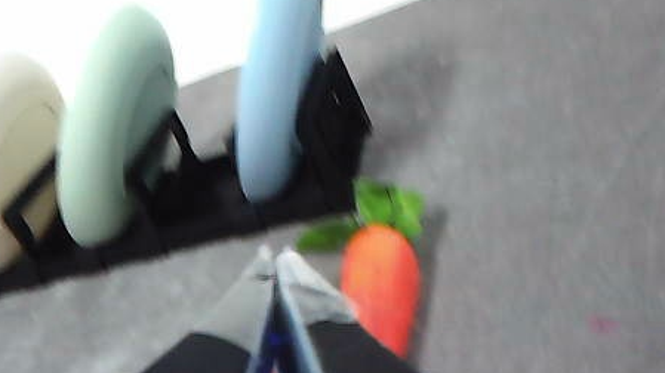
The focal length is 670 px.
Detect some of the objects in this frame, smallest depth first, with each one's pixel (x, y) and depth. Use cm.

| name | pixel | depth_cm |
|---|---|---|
| orange toy carrot | [381, 271] | 35.2 |
| green plate | [126, 88] | 47.4 |

